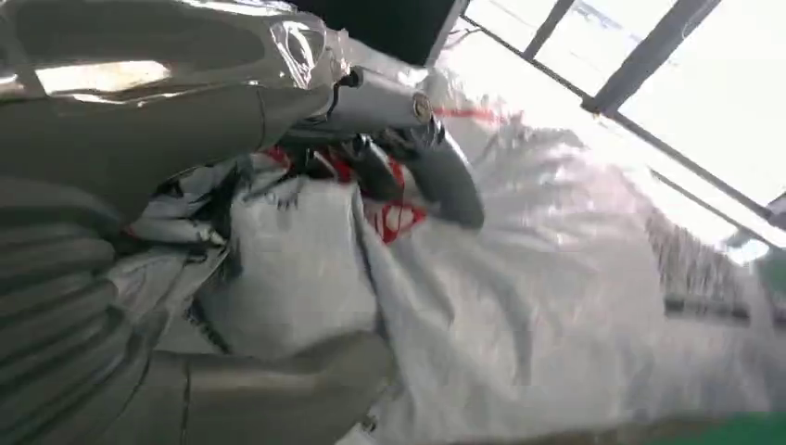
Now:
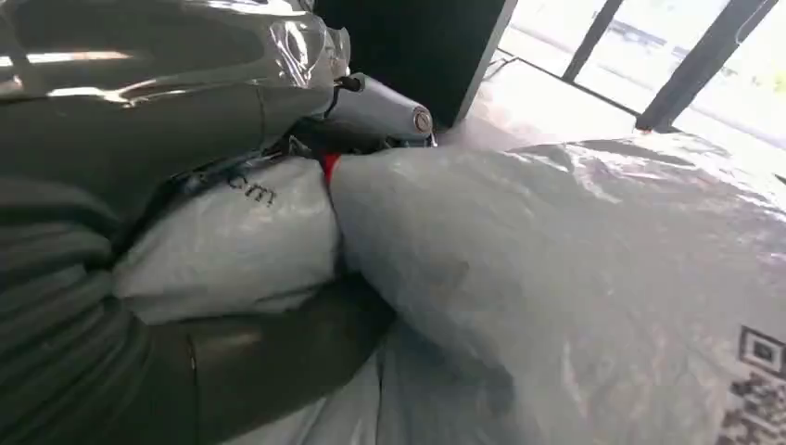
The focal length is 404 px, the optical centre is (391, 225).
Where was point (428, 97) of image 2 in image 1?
hidden
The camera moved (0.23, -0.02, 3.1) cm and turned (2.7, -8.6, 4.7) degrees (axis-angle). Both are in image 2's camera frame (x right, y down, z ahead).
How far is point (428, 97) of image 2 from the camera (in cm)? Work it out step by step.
In image 1: hidden, so can't triangulate
Depth by eye ~ 29.9 cm
